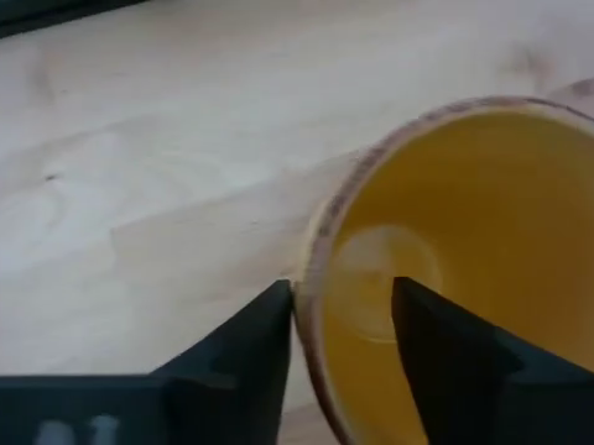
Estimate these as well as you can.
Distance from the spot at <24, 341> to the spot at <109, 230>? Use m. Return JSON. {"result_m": 0.057}
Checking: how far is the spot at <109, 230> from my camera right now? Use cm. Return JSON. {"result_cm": 17.2}
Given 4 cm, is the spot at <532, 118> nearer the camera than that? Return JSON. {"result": false}
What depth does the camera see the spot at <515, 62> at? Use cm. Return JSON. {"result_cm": 19.4}
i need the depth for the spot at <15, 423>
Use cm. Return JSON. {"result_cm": 3.7}
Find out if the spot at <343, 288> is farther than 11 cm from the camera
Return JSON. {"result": true}
